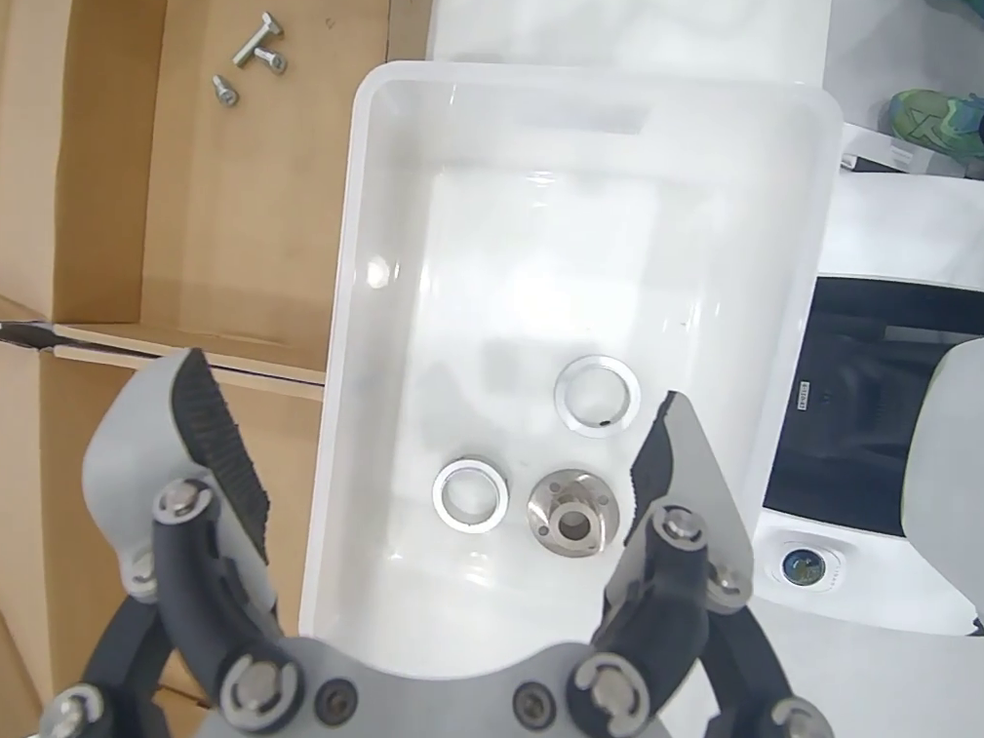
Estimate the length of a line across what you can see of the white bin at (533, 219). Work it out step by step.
Real span ≈ 19.5 cm
Opposite edges: (330, 351), (786, 399)
Apparent span = √((786 − 330)² + (399 − 351)²) = 459 px
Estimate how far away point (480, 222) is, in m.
0.29
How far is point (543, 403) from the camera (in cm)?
29.7
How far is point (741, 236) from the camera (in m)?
0.26
